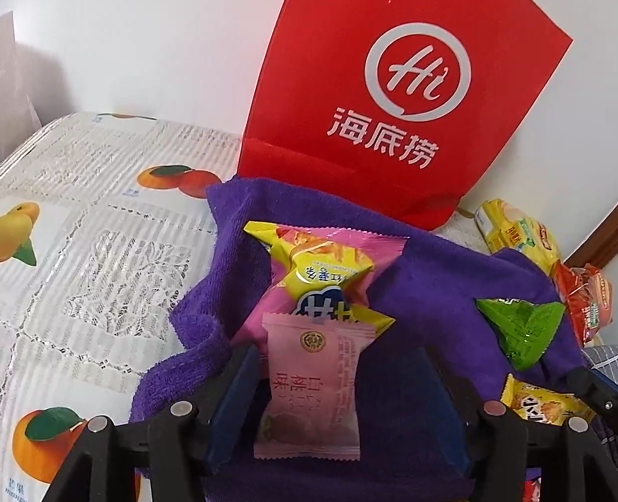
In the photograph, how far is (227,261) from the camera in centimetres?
16.6

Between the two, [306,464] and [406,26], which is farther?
[406,26]

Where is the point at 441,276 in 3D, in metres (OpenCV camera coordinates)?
(0.123, 0.023, 0.264)

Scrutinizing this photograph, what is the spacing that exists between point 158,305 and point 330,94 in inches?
7.53

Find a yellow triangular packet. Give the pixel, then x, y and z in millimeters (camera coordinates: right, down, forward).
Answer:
(541,404), at (170, 112, 155)

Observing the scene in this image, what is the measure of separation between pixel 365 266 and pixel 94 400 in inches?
6.37

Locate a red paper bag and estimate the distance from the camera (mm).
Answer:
(393, 89), 204 mm

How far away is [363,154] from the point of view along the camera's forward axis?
249mm

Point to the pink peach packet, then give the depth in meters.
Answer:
(311, 401), 0.122 meters

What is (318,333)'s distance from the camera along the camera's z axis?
0.134 m

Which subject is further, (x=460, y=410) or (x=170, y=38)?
(x=170, y=38)

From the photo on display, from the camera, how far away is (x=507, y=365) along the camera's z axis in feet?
0.707

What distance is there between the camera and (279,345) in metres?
0.129

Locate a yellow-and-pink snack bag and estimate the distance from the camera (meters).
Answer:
(322, 262), 0.145 meters

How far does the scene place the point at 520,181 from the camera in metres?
0.384

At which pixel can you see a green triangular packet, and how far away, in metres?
[522, 327], 0.205 metres

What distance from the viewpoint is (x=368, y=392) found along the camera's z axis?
0.167 meters

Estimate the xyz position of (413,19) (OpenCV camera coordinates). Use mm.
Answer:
(68, -166, 161)

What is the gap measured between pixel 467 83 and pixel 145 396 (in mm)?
283

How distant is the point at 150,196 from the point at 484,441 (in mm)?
270

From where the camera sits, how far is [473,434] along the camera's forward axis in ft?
0.197

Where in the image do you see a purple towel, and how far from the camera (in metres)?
[422, 283], 0.253 metres
